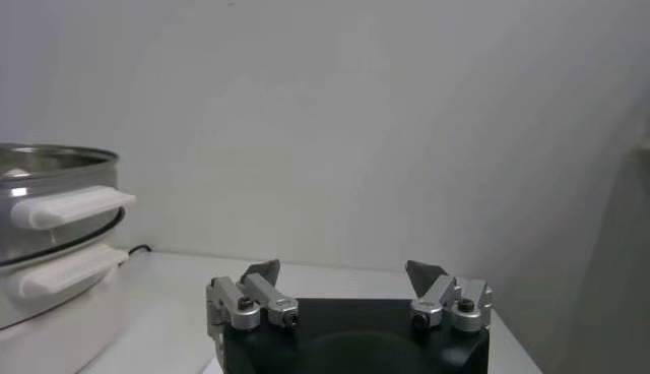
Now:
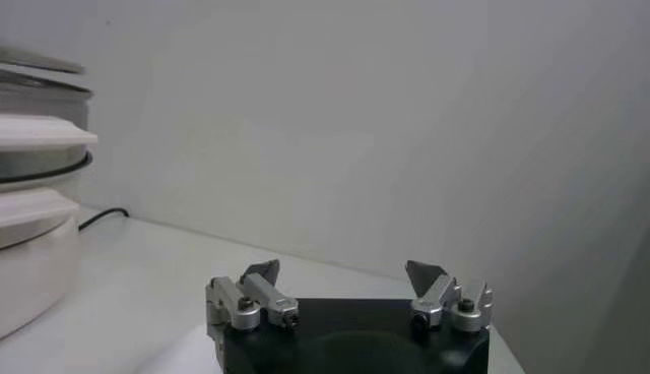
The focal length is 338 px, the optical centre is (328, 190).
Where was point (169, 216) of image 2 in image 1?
[188, 246]
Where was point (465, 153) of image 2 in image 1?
[444, 155]
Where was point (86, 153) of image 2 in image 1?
[120, 207]
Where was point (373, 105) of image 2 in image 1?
[357, 124]
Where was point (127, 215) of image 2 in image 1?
[149, 250]
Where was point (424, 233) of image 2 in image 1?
[418, 230]
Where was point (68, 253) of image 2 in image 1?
[117, 293]
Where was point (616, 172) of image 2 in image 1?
[578, 154]
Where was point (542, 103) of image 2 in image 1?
[505, 102]
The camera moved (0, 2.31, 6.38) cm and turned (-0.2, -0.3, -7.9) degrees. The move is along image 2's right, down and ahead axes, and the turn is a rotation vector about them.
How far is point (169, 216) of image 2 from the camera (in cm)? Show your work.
Match in image 1: (188, 246)
Lens distortion: small
With the camera's turn undone = (188, 246) rotated by (0.2, 0.3, 7.9) degrees = (184, 225)
Parallax in x = 184 - 169 = 15 px
Pixels from centre = 184 - 328 = -144 px
Depth = (focal length * move right - pixels from centre * move ahead) / parallax = (338 * 0 - (-144) * 6.38) / 15 = (0 - (-918.72)) / 15 = 918.72 / 15 = 61.2 cm
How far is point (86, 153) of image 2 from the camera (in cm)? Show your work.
Match in image 1: (120, 207)
Lens distortion: small
With the camera's turn undone = (120, 207) rotated by (0.2, 0.3, 7.9) degrees = (122, 177)
Parallax in x = 122 - 86 = 36 px
Pixels from centre = 122 - 328 = -206 px
Depth = (focal length * move right - pixels from centre * move ahead) / parallax = (338 * 0 - (-206) * 6.38) / 36 = (0 - (-1314.28)) / 36 = 1314.28 / 36 = 36.5 cm
